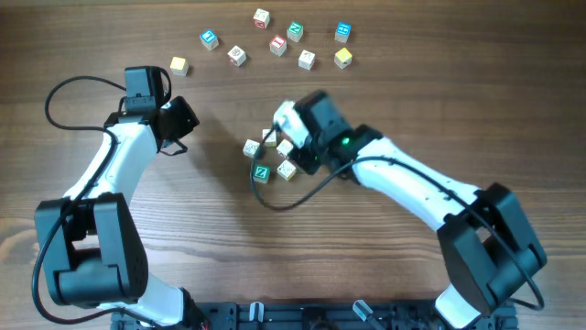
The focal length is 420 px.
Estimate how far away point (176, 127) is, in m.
0.777
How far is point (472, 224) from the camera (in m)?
0.477
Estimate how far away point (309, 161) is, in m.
0.780
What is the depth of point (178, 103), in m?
0.805
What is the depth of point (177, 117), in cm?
78.8
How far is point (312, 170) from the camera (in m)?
0.784
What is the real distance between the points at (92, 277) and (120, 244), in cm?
5.0
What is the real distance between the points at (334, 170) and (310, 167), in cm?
16.1
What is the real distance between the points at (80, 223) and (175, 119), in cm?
32.9
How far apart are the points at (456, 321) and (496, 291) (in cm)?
22.1
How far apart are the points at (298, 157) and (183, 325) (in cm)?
34.5
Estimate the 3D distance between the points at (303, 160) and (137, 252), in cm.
36.8
